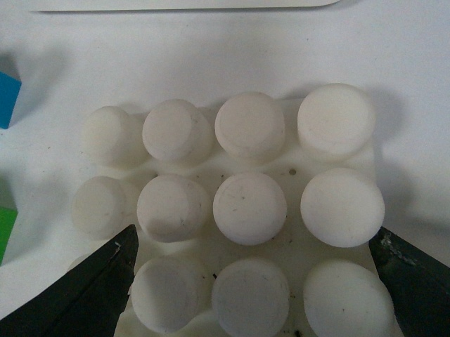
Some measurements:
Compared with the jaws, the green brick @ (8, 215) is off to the left.
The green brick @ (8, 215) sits 14.9 cm from the camera.
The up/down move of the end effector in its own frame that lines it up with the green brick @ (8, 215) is 2.6 cm down.
